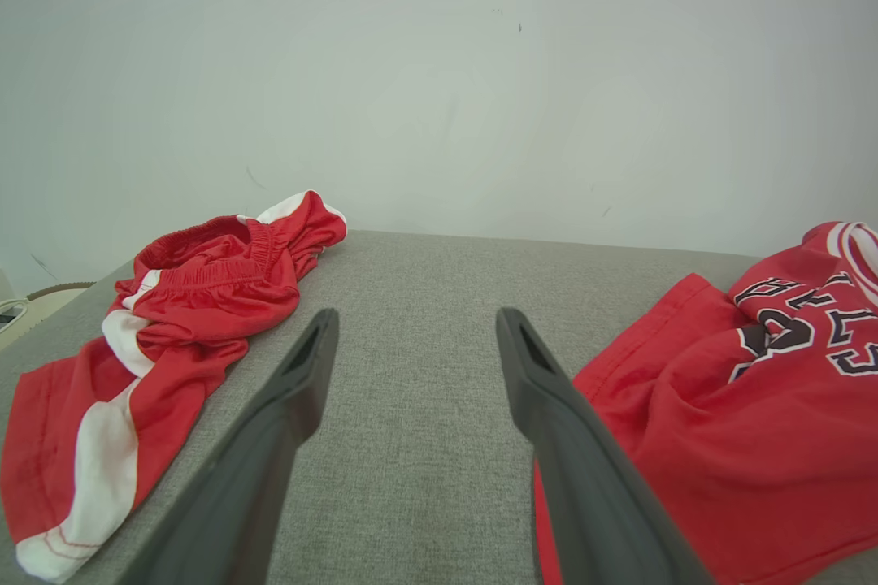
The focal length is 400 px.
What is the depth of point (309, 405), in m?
0.084
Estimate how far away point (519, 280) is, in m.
0.358
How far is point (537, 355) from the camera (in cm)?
8.6
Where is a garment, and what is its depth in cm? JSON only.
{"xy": [106, 405], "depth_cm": 19.5}
